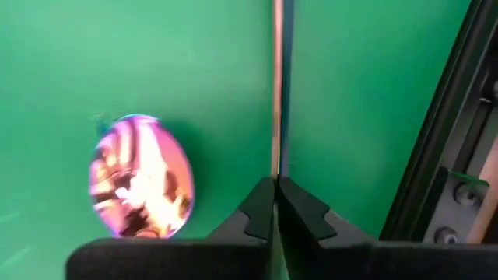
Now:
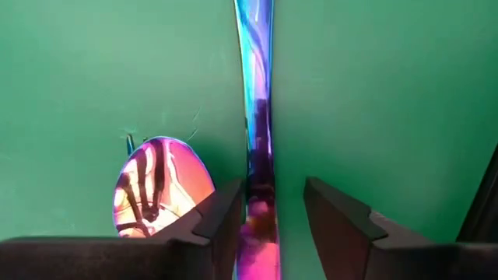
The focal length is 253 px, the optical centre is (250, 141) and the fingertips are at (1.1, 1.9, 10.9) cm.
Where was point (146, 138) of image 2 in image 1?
[117, 119]
